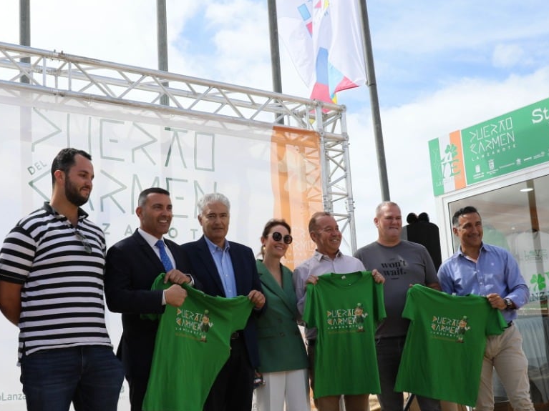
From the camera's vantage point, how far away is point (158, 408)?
3656mm

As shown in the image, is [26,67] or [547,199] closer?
[26,67]

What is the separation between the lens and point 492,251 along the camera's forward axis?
5328mm

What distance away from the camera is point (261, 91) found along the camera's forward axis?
602 cm

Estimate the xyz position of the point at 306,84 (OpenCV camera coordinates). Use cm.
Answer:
(43, -162, 1020)

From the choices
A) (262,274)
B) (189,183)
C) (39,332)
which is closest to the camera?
(39,332)

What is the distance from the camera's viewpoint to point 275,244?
15.7ft

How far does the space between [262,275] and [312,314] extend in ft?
1.29

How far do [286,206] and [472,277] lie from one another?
1579 millimetres

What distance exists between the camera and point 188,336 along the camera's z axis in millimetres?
3854

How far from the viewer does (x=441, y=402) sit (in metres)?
5.42

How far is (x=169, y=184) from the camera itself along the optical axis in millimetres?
5526

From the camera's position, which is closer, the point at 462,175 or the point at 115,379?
the point at 115,379

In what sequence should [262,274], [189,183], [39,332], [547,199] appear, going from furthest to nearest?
[547,199]
[189,183]
[262,274]
[39,332]

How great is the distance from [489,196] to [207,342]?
5.04 meters

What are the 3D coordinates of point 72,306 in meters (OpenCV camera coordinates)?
(-0.93, 0.46, 3.42)

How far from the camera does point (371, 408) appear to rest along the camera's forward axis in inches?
265

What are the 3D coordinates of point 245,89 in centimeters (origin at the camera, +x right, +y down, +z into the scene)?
(-23, -90, 594)

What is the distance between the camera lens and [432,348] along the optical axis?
16.0 ft

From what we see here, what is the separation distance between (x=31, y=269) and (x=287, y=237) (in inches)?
72.9

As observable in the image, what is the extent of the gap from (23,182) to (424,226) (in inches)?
157

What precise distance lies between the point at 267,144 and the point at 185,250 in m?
2.05

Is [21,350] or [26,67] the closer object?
[21,350]
